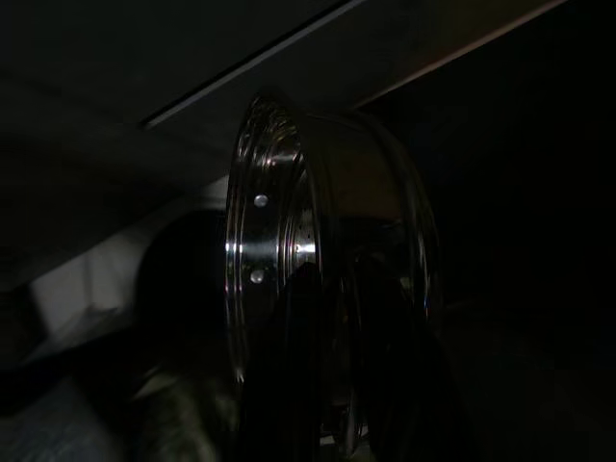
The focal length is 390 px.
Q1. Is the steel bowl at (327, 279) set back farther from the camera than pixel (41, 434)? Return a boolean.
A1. False

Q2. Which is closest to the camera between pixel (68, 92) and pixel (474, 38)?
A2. pixel (68, 92)

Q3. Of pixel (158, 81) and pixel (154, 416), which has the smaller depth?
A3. pixel (158, 81)

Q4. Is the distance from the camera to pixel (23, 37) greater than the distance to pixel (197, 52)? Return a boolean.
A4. False

